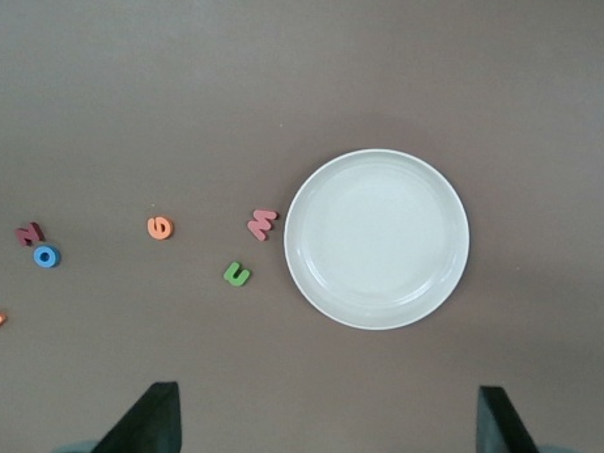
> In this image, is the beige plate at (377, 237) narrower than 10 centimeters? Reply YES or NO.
NO.
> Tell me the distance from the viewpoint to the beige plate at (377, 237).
22.1 inches.
